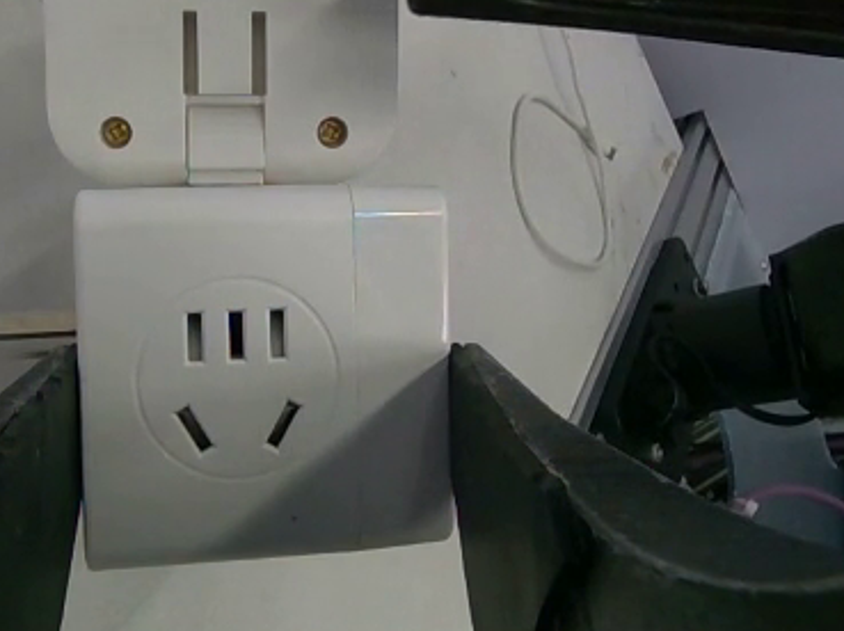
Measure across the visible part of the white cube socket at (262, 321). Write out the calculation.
Real span ~ 5.6 cm
Edge pixels: (258, 188), (270, 554)
Span in the image = sqrt((270 - 258)**2 + (554 - 188)**2) = 366 px
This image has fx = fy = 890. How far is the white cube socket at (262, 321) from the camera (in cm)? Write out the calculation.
Depth = focal length * real span / span in the image = 890 * 5.6 / 366 = 13.6 cm
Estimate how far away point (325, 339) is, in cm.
13.8
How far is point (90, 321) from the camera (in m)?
0.13
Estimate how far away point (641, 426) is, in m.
0.45
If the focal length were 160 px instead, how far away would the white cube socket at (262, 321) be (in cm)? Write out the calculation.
Depth = focal length * real span / span in the image = 160 * 5.6 / 366 = 2.4 cm
